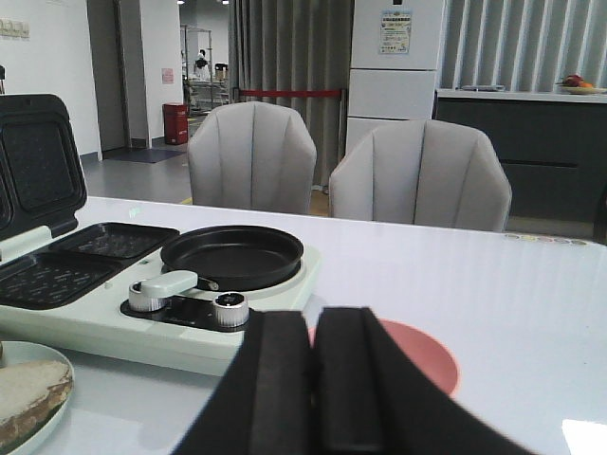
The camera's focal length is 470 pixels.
Estimate the real-world distance between point (469,283) and point (383,91).
2.69 meters.
Tell me how far into the scene point (67,130) sits, measured from the camera.
0.66 meters.
Measure the straight-line distance from point (385,99) to point (364,209).
2.04 meters.
If you stretched a string from point (463,280) straight to point (292,211), how long would it be?
1.17 meters.
